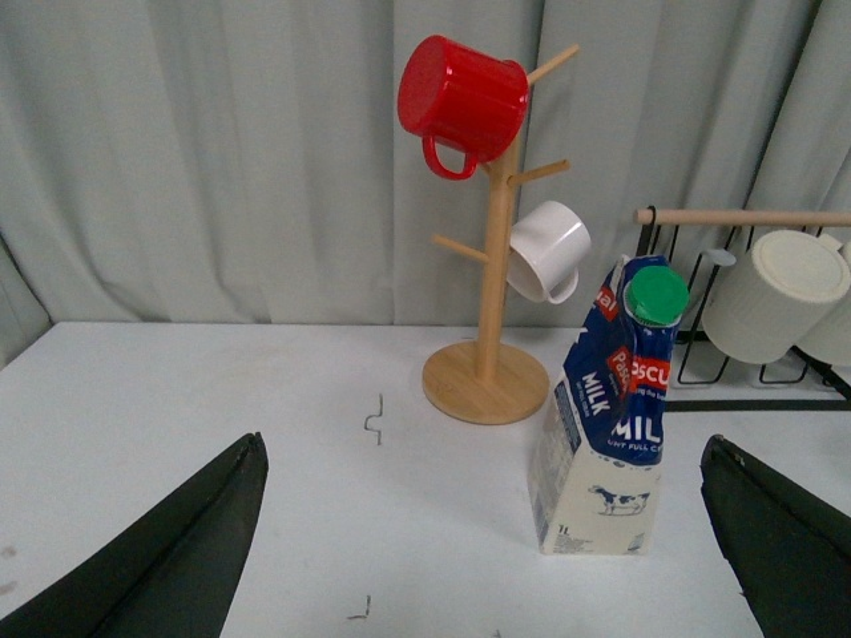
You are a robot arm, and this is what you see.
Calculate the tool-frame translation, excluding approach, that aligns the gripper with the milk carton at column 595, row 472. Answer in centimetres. Right: 9.2 centimetres, then down: 16.1 centimetres
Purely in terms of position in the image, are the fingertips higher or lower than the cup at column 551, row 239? Lower
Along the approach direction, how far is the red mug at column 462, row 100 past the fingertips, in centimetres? About 29.5 centimetres
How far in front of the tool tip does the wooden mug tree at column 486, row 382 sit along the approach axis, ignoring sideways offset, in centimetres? About 34.4 centimetres
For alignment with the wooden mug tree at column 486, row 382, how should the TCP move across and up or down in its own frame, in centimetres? Right: 5.1 centimetres, then down: 23.6 centimetres
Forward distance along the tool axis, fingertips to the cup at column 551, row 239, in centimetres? About 35.8 centimetres
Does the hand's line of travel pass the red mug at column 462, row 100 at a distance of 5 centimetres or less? Yes
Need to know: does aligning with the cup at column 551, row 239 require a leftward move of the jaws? No
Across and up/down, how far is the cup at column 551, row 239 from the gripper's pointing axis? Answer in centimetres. Right: 10.1 centimetres, then down: 9.5 centimetres
